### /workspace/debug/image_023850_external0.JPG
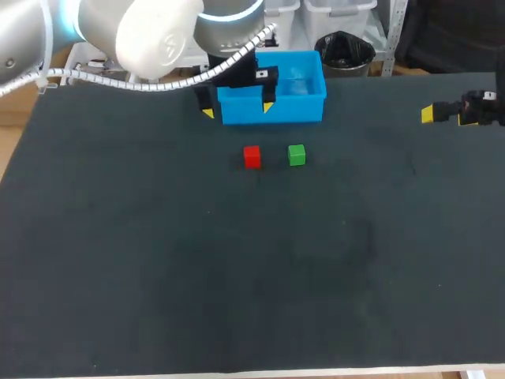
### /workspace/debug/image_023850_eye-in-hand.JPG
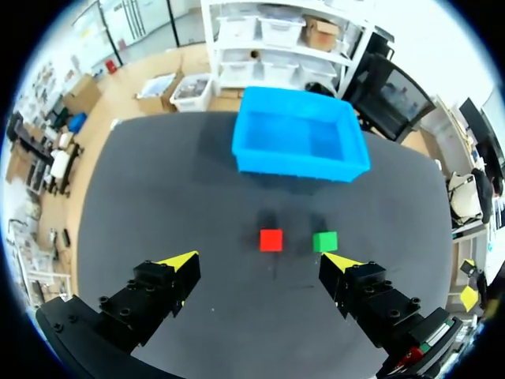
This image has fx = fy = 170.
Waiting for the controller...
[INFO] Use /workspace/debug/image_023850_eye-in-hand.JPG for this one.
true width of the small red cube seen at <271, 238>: 33 mm.
